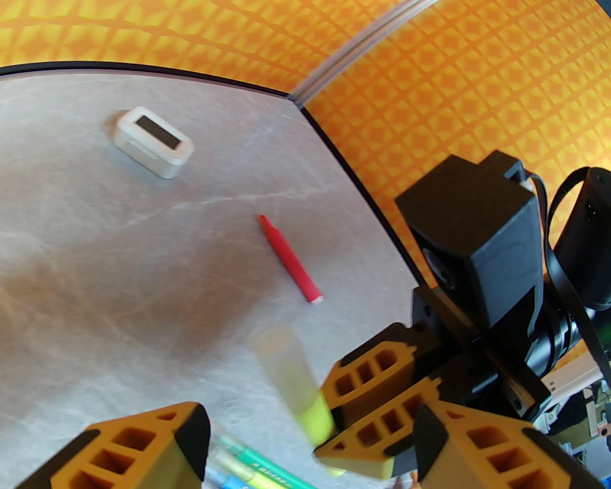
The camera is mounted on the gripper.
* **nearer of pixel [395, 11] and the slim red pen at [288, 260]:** the slim red pen at [288, 260]
